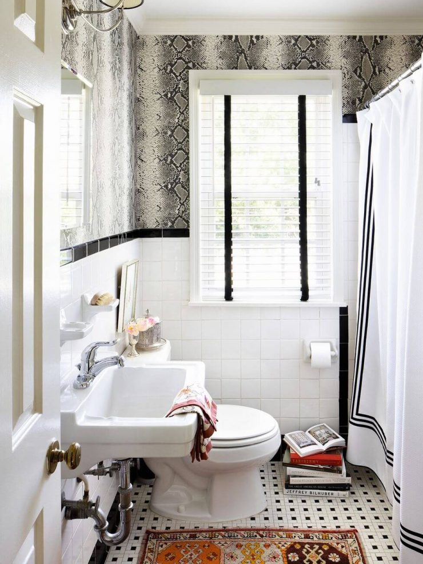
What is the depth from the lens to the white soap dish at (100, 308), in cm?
185.7
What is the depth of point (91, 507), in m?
1.620
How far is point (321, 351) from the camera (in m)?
2.975
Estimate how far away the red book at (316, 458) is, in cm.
270.1
